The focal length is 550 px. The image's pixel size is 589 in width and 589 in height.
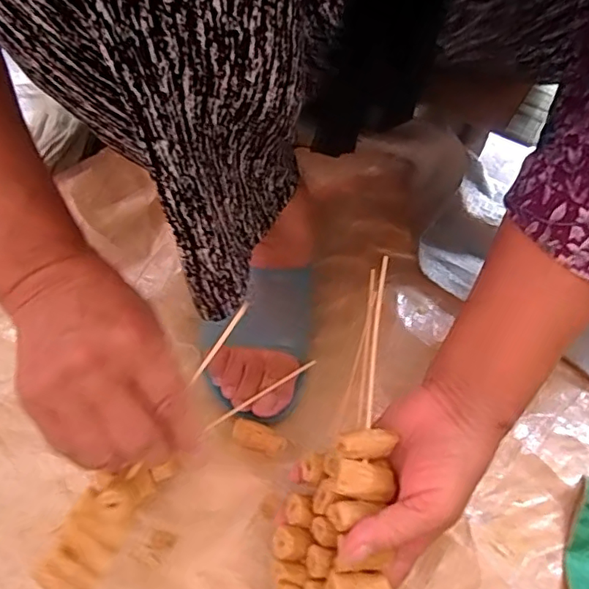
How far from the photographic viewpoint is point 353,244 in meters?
0.527

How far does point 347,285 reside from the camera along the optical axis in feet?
1.643

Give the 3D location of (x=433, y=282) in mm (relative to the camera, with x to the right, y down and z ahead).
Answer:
(126, -10, 500)

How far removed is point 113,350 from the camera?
0.266m

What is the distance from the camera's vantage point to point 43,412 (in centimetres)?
26.9

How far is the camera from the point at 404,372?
18.85 inches

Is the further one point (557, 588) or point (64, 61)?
point (557, 588)

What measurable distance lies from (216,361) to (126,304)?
0.573ft

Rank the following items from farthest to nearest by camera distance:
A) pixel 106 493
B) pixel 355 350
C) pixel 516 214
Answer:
pixel 355 350, pixel 516 214, pixel 106 493

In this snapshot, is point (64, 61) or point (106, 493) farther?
point (106, 493)

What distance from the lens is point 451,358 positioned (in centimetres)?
34.1

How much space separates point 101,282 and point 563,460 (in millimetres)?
358

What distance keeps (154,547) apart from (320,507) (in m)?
0.140

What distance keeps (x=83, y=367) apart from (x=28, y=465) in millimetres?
219

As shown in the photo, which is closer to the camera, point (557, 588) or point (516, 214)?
point (516, 214)

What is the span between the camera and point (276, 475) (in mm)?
424

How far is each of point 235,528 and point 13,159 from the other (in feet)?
0.960

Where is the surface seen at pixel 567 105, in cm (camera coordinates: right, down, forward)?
(15.7, -10.9, 32.1)

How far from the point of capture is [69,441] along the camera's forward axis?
0.900ft

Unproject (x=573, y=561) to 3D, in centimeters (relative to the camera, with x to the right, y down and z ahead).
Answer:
(19.5, 18.7, 38.6)

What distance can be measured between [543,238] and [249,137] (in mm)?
174

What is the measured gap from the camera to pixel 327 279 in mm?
511

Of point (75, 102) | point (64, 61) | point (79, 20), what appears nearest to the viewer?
point (79, 20)
